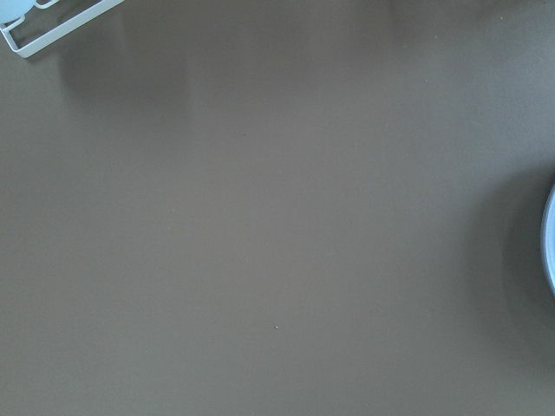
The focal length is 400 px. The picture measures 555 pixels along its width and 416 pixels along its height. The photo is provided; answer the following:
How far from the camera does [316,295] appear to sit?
15.06 inches

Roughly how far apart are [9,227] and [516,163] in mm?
489

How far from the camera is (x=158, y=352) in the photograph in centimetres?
38.0

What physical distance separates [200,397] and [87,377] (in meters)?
0.109

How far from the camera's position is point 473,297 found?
38.3cm

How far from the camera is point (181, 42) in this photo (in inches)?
15.33

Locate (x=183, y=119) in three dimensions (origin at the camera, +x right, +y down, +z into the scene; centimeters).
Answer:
(-9.1, -8.8, 38.7)

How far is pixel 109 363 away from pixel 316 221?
0.236m

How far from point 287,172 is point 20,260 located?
267 mm

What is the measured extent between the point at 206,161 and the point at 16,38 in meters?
0.221

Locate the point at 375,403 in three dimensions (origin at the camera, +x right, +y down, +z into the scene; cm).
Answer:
(9.2, 18.2, 38.0)

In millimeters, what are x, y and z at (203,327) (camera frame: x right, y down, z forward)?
(-70, 110, 381)

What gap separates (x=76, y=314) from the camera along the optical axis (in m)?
0.381

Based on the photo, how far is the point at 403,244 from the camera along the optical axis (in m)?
0.384

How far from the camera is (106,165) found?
0.385m

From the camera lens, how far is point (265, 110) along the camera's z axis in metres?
0.388

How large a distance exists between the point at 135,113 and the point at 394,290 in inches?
11.79

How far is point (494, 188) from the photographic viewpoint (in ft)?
1.269
